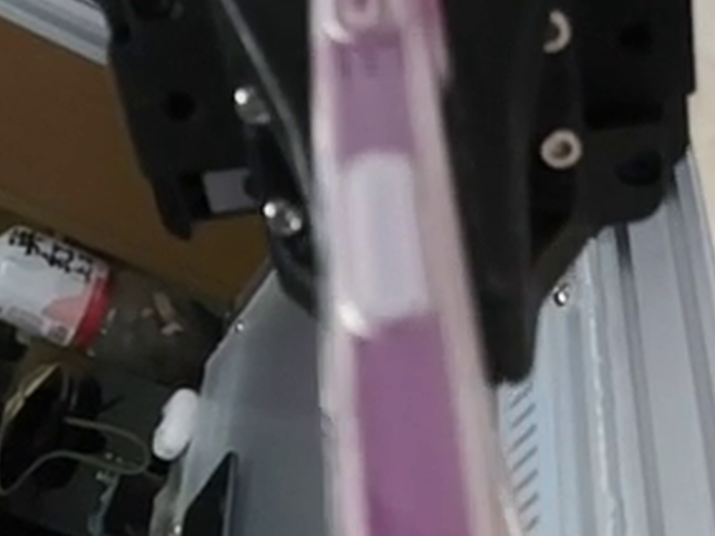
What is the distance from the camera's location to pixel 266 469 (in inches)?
30.20

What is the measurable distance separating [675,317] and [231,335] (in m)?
0.589

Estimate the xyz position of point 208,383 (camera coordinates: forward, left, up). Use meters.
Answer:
(0.985, 0.114, -0.088)

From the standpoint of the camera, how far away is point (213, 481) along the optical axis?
0.831 meters

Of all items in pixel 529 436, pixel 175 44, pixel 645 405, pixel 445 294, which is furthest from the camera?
pixel 529 436

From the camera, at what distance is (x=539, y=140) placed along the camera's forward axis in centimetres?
20.4

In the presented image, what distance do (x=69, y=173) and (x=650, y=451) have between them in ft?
4.333

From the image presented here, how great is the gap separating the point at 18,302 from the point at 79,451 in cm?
229.8

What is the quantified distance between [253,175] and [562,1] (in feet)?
0.206

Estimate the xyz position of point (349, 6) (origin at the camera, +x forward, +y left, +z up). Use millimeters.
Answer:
(123, 1, 25)

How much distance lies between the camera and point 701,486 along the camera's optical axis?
1.253 feet

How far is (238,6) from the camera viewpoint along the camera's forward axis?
0.185 meters

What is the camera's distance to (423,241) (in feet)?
0.316

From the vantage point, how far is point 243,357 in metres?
0.922

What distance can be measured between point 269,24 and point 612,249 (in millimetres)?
332

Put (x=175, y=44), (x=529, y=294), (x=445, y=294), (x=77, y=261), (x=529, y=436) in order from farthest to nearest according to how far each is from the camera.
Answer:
(x=77, y=261) → (x=529, y=436) → (x=175, y=44) → (x=529, y=294) → (x=445, y=294)

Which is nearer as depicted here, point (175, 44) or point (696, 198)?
point (175, 44)

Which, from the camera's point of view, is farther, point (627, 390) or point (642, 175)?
point (627, 390)

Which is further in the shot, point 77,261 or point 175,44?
point 77,261

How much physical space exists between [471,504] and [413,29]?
0.053 meters

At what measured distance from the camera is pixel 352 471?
0.084 meters

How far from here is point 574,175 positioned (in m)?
0.209

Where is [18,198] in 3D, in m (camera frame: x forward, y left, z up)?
(1.628, 0.434, 0.088)
